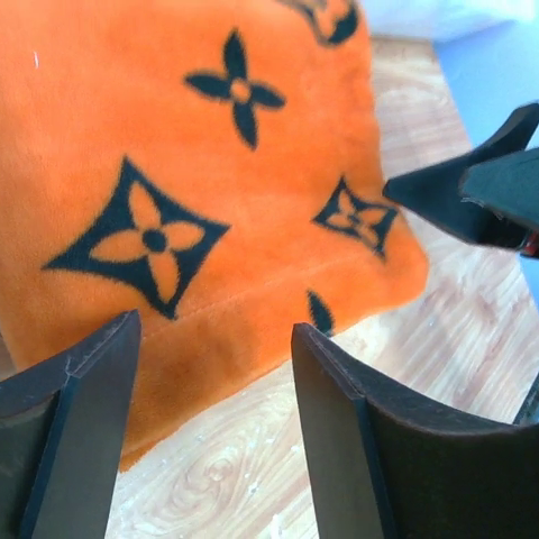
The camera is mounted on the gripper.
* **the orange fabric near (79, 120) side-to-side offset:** 5.0 cm to the left.
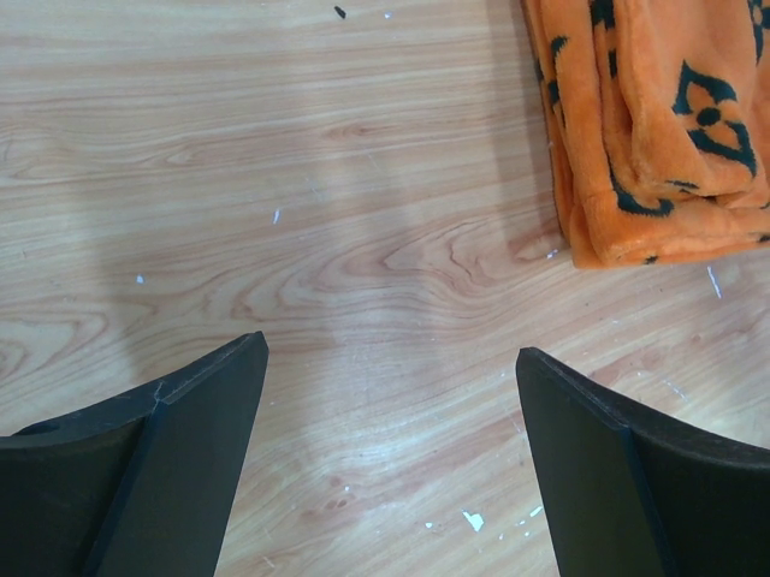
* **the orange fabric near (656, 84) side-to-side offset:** 12.6 cm to the right.
